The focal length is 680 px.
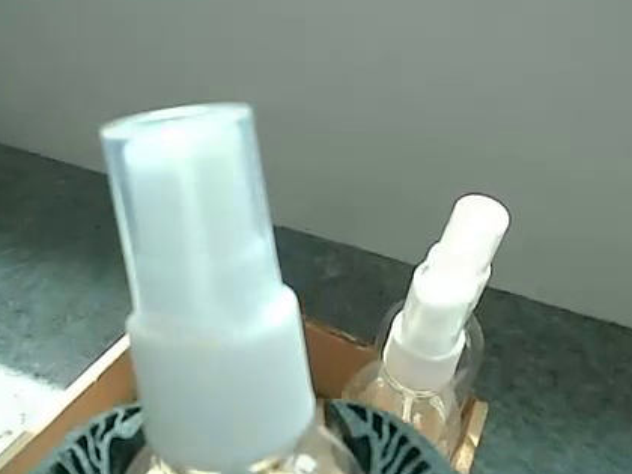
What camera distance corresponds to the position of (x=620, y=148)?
0.37 metres

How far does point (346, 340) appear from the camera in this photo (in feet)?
1.04

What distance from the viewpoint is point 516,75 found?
0.37 meters

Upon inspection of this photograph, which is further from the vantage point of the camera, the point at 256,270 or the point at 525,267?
the point at 525,267

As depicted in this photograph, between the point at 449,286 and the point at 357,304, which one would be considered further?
the point at 357,304

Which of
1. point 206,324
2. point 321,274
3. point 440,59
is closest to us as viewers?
point 206,324

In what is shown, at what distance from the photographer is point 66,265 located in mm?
392

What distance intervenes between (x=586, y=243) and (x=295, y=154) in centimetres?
18.1

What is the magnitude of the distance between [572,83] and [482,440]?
18.7 centimetres

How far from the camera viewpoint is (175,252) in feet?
0.26

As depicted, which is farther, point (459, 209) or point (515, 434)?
point (515, 434)

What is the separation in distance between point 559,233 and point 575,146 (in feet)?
0.18

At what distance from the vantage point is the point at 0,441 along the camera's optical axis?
28.8 centimetres

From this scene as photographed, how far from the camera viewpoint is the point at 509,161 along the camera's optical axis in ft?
1.30

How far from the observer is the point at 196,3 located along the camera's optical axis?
0.40 meters

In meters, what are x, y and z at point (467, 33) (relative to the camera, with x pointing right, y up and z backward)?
(0.078, 0.105, -0.365)

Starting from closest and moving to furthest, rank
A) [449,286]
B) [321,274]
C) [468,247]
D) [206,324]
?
[206,324], [449,286], [468,247], [321,274]

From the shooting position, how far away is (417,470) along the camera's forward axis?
0.314ft

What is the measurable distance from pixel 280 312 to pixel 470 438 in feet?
0.72

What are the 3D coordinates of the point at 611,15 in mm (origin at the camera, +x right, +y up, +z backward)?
(141, 105, -342)

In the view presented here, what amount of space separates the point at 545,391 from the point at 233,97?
249 millimetres

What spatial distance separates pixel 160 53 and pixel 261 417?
37.6 centimetres

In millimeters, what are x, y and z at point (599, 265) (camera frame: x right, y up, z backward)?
(167, -17, -414)
